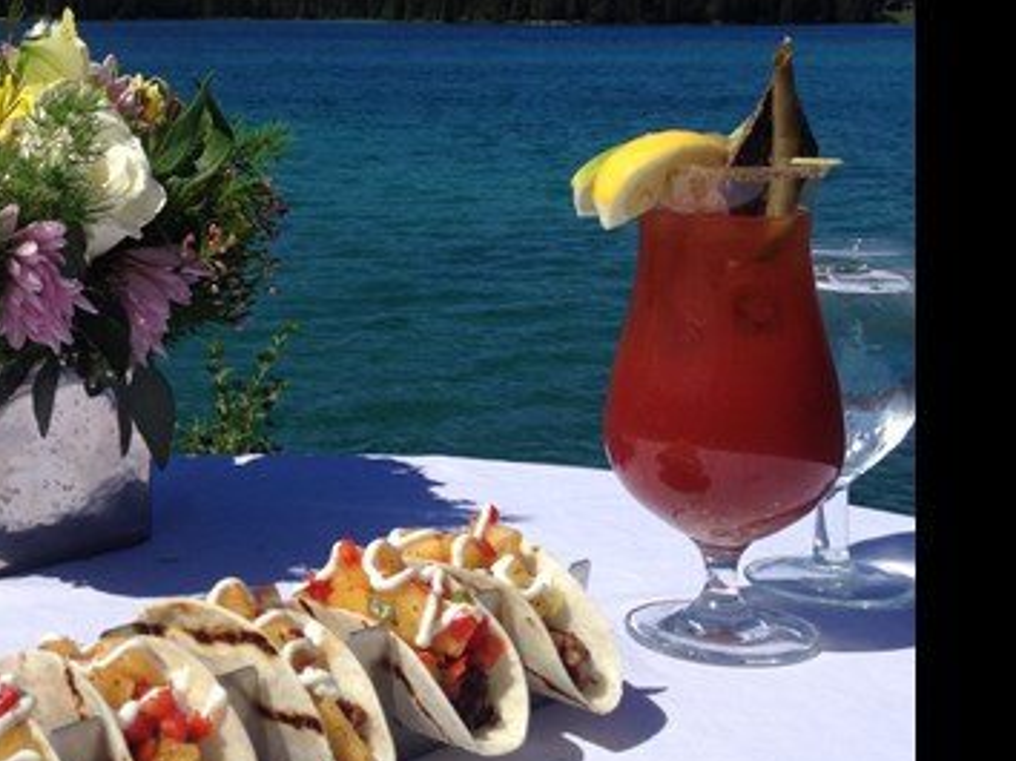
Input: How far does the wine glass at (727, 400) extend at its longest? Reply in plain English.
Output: It comes to about 0.182 meters.
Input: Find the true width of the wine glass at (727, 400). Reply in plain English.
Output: I'd say 0.086 meters.
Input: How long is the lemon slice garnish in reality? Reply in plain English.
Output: I make the lemon slice garnish about 0.064 meters.
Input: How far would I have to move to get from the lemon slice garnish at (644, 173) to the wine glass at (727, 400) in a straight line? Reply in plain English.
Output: ~0.089 meters
